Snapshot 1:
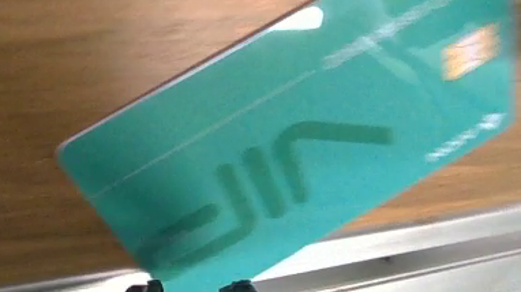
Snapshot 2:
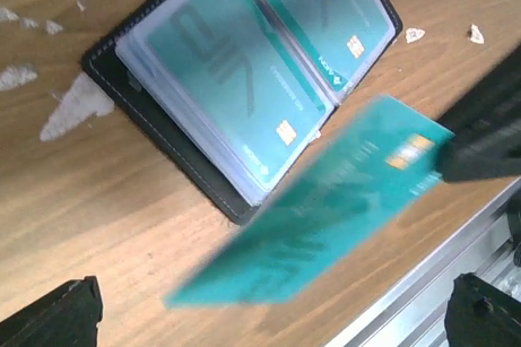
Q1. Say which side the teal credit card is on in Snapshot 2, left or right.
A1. Right

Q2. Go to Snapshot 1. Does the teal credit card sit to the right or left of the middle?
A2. Right

